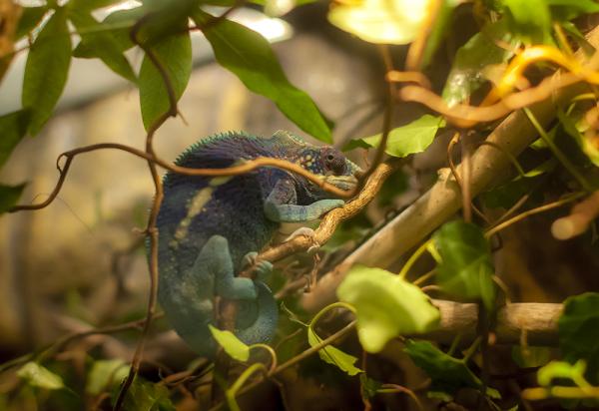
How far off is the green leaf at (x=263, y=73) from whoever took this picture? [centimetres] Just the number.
61.4
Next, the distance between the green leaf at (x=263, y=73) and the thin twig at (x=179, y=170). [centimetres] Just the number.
9.5
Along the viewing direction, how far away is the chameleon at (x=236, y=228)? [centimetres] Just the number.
66.0
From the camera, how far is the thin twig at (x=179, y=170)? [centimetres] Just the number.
58.7
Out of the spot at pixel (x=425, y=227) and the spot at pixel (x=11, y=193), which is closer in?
spot at pixel (x=11, y=193)
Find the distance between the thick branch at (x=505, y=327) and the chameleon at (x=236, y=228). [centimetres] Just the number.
22.5
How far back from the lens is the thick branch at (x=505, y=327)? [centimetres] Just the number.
66.8
